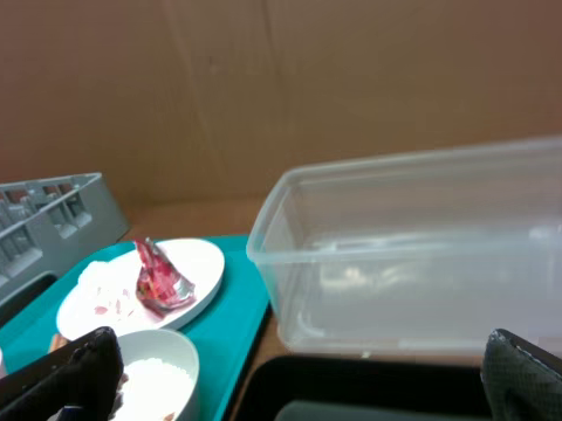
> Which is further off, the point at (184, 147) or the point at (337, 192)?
point at (184, 147)
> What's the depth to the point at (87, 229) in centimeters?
55.9
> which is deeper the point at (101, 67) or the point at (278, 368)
point at (101, 67)
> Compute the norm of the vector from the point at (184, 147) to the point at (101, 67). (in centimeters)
18.1
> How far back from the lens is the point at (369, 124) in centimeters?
57.1
